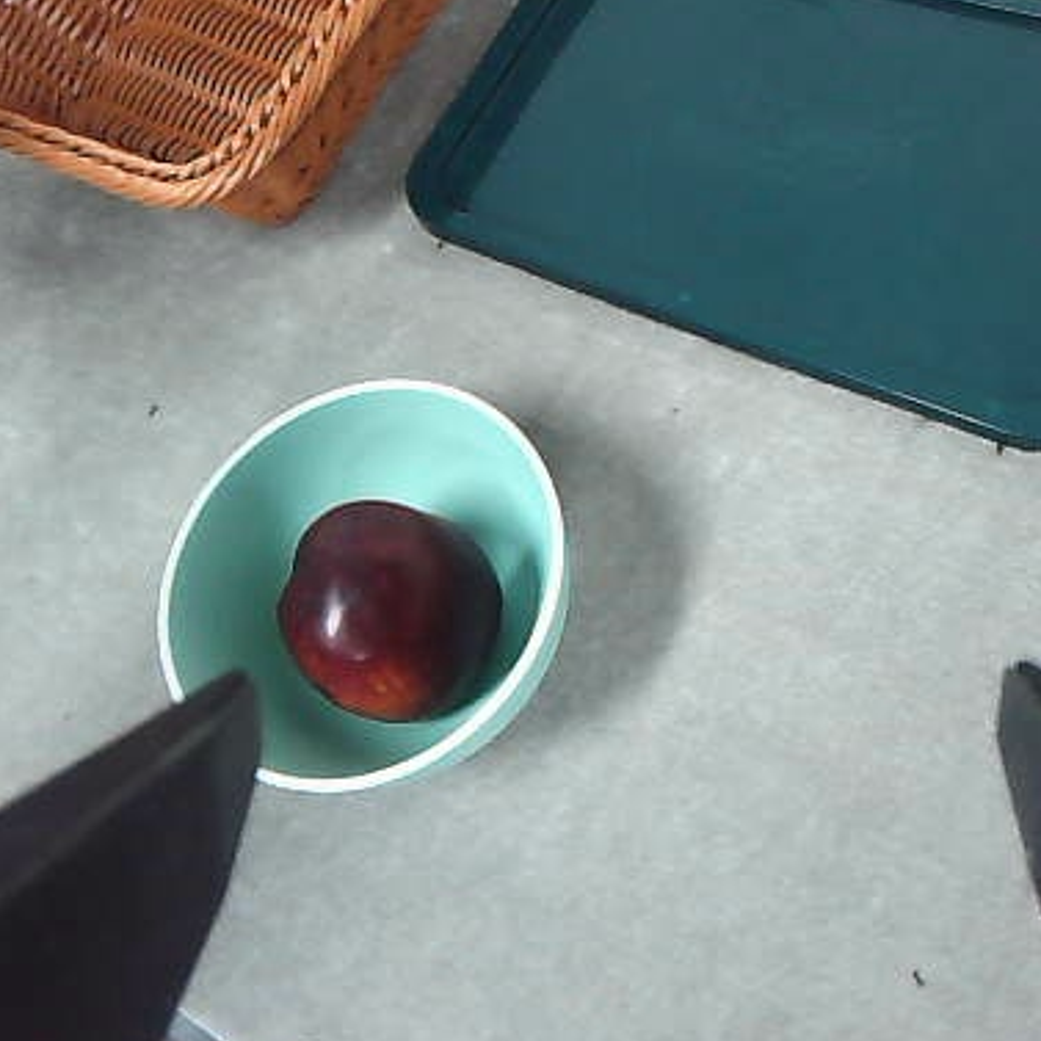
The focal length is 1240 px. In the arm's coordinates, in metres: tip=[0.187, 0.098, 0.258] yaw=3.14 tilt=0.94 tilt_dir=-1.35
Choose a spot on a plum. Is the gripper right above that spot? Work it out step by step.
Plum: pixel (390, 611)
Where the gripper would land: (886, 984)
Gap right in the image ≈ -0.116 m
Gap up in the image ≈ 0.087 m
Image right, in the arm's axes = (cos(yaw), sin(yaw)) = (cos(3.14), sin(3.14)) = (-1.000, 0.002)
Image up, in the arm's axes = (-sin(yaw), cos(yaw)) = (-0.002, -1.000)
Move = gap right · image right + gap up · image up = -0.116 · (-1.000, 0.002) + 0.087 · (-0.002, -1.000) = (0.116, -0.087) m
Goal = tip + move = (0.187, 0.098) + (0.116, -0.087) = (0.303, 0.011) m
Length of the move = √(0.116² + (-0.087)²) = 0.145 m
Lined up (within 0.02 m)? 0.145 ≥ 0.02, so no
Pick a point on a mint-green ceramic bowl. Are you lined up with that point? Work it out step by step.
Mint-green ceramic bowl: pixel (407, 440)
Where the gripper would land: (886, 984)
Gap right in the image ≈ -0.128 m
Gap up in the image ≈ 0.153 m
Image right, in the arm's axes = (cos(yaw), sin(yaw)) = (cos(3.14), sin(3.14)) = (-1.000, 0.002)
Image up, in the arm's axes = (-sin(yaw), cos(yaw)) = (-0.002, -1.000)
Move = gap right · image right + gap up · image up = -0.128 · (-1.000, 0.002) + 0.153 · (-0.002, -1.000) = (0.128, -0.153) m
Goal = tip + move = (0.187, 0.098) + (0.128, -0.153) = (0.315, -0.055) m
Length of the move = √(0.128² + (-0.153)²) = 0.199 m
Lined up (within 0.02 m)? 0.199 ≥ 0.02, so no
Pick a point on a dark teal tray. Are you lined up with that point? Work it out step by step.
Dark teal tray: pixel (918, 189)
Where the gripper would land: (886, 984)
Gap right in the image ≈ 0.036 m
Gap up in the image ≈ 0.243 m
Image right, in the arm's axes = (cos(yaw), sin(yaw)) = (cos(3.14), sin(3.14)) = (-1.000, 0.002)
Image up, in the arm's axes = (-sin(yaw), cos(yaw)) = (-0.002, -1.000)
Move = gap right · image right + gap up · image up = 0.036 · (-1.000, 0.002) + 0.243 · (-0.002, -1.000) = (-0.036, -0.243) m
Goal = tip + move = (0.187, 0.098) + (-0.036, -0.243) = (0.151, -0.145) m
Length of the move = √((-0.036)² + (-0.243)²) = 0.246 m
Lined up (within 0.02 m)? 0.246 ≥ 0.02, so no
